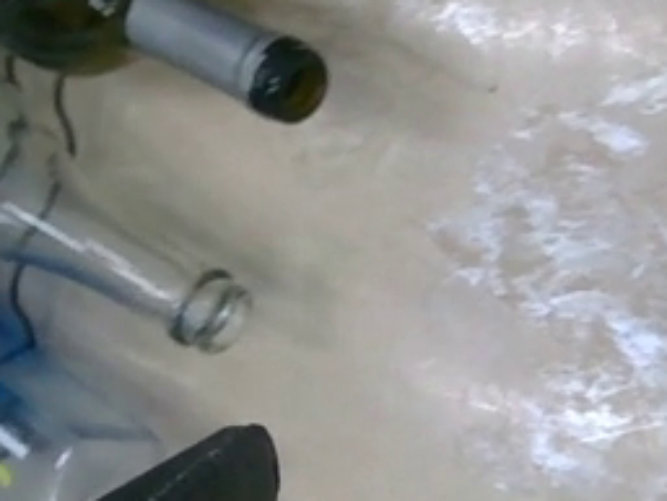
Measured from the camera, the bottle necks near (x=203, y=53) is 396 mm away.
Seen from the camera, the spot at (x=554, y=136) lies at a depth of 397 mm.
The segment joining the spot at (x=561, y=227) and the bottle necks near (x=203, y=53) has a length of 135 mm.
Relative to the camera, the spot at (x=115, y=208) sits at a depth of 523 mm.
Going straight from the spot at (x=240, y=206) to the spot at (x=554, y=136) covers 145 mm.
The estimated distance from the spot at (x=528, y=268) to the spot at (x=53, y=157) is 209 mm.
The spot at (x=660, y=63) is at a depth of 372 mm.
Compared with the spot at (x=561, y=227), the spot at (x=53, y=157) is farther from the lens by 100 mm.
